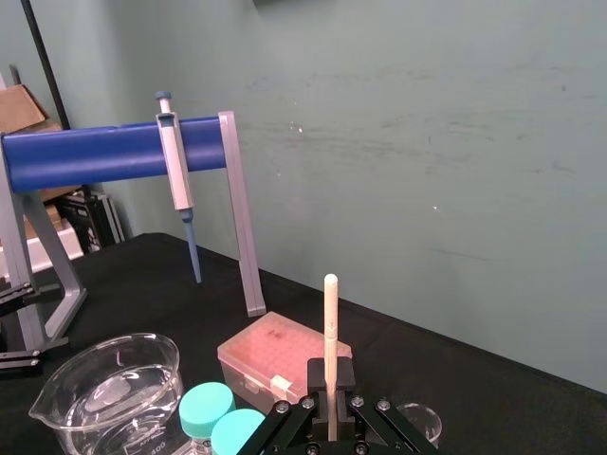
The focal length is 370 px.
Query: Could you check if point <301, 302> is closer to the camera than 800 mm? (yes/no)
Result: Yes.
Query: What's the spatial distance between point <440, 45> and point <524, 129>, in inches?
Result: 7.5 in.
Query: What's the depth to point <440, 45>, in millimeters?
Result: 603 mm.
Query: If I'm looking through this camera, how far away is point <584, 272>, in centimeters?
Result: 58.1 cm.
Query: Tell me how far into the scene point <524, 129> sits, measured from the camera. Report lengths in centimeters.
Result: 56.8 cm.
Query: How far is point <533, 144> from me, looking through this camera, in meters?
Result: 0.567 m.
